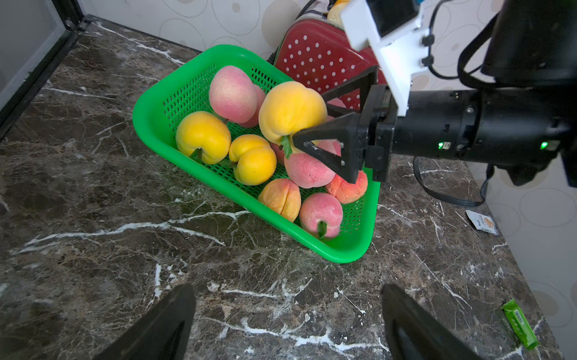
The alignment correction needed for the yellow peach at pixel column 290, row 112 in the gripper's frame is 0.5 centimeters to the right and 5.0 centimeters up.
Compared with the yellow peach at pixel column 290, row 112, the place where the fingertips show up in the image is lower.
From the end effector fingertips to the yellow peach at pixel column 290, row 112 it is 17.3 centimeters.
